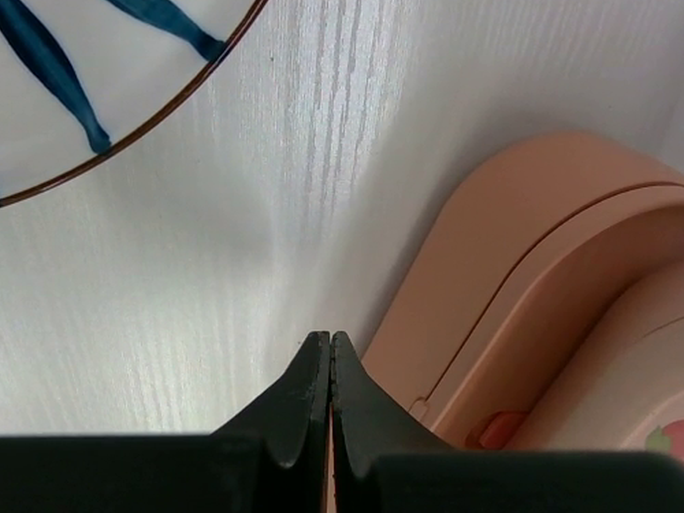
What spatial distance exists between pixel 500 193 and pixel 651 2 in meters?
0.071

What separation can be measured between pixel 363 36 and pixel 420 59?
0.060 ft

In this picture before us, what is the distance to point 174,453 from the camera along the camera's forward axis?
0.033m

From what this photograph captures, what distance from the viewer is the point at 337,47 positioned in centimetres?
13.6

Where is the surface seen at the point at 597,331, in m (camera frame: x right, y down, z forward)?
(0.073, 0.022, 0.154)

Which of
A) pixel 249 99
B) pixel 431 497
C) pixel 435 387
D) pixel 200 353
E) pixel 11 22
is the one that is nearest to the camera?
pixel 431 497

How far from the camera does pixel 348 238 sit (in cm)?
17.1

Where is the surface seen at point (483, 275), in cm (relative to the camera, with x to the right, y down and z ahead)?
(3.9, 0.5, 14.9)

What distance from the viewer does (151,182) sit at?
0.458 feet

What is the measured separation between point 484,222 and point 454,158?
0.025m

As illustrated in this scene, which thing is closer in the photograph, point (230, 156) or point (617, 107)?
point (230, 156)

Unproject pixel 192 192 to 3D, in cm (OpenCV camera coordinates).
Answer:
(-4.1, -1.7, 14.5)

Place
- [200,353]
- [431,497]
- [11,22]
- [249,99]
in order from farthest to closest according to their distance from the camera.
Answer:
1. [200,353]
2. [249,99]
3. [11,22]
4. [431,497]

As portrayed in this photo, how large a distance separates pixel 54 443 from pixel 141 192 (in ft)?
0.378

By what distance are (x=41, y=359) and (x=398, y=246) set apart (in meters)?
0.118

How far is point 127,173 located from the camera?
0.447ft

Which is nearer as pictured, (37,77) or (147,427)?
(37,77)

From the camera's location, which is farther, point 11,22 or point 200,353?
point 200,353

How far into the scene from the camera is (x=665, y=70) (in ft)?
0.572

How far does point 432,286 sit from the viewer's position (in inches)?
6.69

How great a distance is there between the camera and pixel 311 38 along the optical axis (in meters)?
0.133

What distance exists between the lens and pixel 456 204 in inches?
6.66

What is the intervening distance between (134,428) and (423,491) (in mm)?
183
